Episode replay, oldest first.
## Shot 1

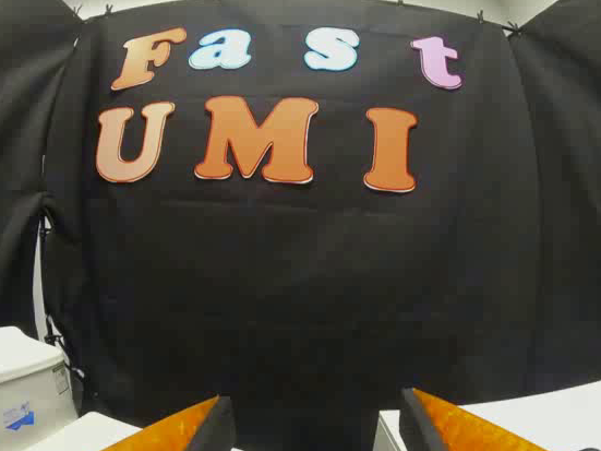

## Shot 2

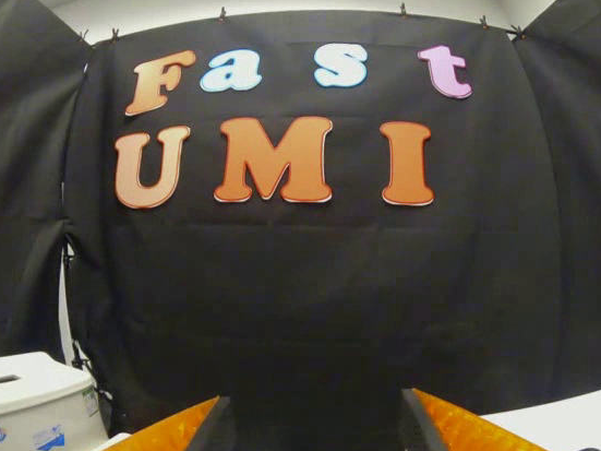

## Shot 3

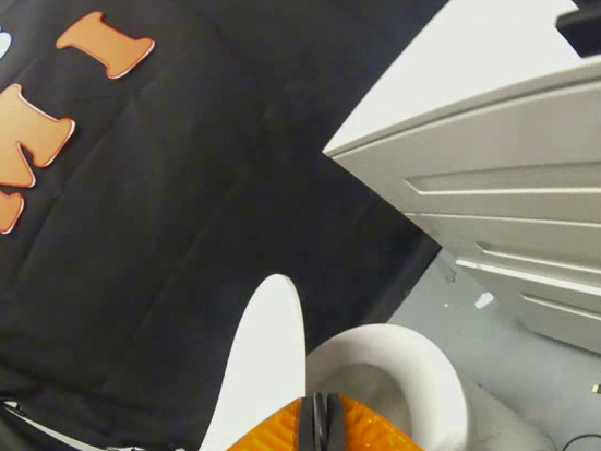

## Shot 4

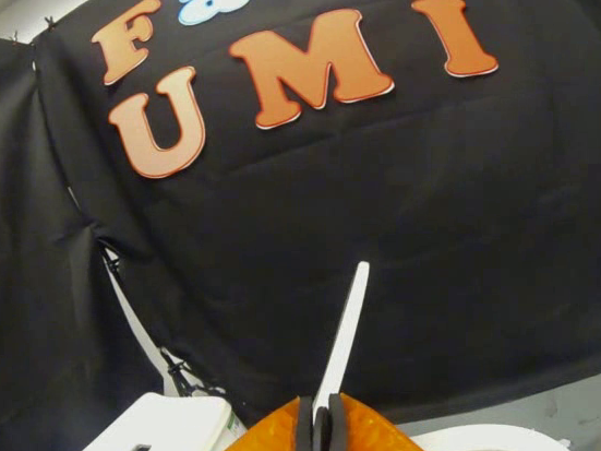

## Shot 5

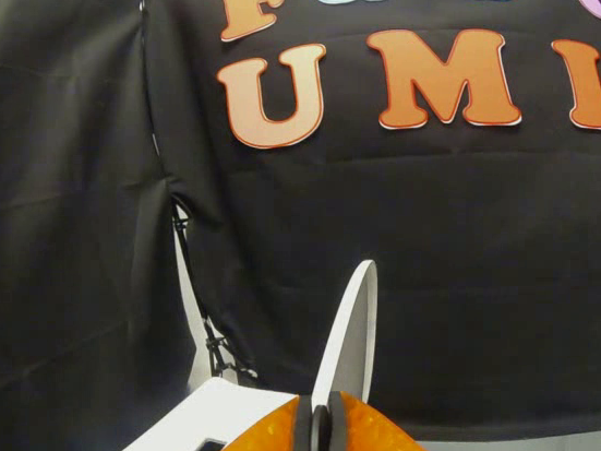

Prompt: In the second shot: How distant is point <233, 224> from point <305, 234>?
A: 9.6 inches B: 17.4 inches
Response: A

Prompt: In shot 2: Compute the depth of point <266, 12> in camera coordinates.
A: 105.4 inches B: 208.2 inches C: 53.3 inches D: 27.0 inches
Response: C

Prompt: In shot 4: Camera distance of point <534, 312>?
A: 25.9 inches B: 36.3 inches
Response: B

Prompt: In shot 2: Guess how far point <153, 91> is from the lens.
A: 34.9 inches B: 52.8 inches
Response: B

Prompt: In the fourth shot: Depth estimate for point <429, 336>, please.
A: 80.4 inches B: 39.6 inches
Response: B

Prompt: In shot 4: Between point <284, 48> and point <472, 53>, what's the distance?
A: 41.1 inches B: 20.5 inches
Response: B

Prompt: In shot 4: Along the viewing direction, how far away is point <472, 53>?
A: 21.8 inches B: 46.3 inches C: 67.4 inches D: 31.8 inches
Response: D

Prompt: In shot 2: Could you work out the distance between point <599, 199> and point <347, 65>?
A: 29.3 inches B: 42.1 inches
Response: B

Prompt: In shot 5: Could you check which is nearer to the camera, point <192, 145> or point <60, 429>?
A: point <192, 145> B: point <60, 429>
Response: B

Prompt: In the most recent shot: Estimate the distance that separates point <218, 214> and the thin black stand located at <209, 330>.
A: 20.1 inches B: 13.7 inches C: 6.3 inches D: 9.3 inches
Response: A

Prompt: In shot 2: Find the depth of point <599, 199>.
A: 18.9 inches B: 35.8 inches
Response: B

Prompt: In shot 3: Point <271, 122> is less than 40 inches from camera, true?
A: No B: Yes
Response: B

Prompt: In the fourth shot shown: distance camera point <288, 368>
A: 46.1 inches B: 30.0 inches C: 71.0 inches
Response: A

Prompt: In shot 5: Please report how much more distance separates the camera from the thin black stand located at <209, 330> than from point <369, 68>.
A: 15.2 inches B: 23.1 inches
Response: A

